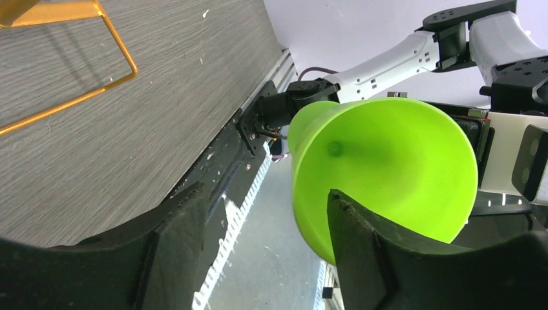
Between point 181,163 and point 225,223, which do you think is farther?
point 225,223

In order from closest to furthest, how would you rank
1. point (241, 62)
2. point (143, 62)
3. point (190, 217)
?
point (190, 217), point (143, 62), point (241, 62)

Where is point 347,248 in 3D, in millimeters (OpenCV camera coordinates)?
(28, 35, 106)

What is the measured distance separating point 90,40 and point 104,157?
11.0cm

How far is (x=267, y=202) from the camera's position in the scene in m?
0.514

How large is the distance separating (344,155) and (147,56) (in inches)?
10.42

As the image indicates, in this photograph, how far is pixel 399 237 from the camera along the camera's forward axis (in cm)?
7.6

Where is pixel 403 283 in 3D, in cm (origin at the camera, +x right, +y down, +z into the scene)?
(2.9, 2.9, 6.2)

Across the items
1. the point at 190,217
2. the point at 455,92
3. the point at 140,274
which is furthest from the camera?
the point at 455,92

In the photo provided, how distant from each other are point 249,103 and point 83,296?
48.2 centimetres

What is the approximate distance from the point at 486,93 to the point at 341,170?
25.6cm

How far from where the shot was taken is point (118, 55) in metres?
0.281

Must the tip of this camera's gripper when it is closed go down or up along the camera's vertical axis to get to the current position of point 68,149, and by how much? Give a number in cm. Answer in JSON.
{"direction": "up", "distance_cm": 2.3}

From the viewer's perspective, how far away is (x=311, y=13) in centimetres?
69.1

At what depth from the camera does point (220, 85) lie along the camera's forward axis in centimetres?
44.0

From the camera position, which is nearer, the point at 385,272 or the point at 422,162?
the point at 385,272

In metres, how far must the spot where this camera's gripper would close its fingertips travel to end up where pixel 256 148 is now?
0.353

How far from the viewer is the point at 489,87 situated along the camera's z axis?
30.6 centimetres

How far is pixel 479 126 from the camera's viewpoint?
19.0 centimetres

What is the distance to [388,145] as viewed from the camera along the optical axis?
5.91 inches

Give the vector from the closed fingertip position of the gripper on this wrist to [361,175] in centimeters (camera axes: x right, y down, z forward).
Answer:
(5.4, -0.7, 1.3)

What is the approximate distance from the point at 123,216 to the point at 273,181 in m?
0.325

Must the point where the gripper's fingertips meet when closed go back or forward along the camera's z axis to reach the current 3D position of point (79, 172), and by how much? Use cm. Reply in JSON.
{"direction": "forward", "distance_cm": 8.1}

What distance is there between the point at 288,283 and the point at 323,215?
0.446 meters

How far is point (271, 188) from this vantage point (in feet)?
1.769

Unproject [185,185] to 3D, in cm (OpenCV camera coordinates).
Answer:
(-10.7, 3.5, 33.8)
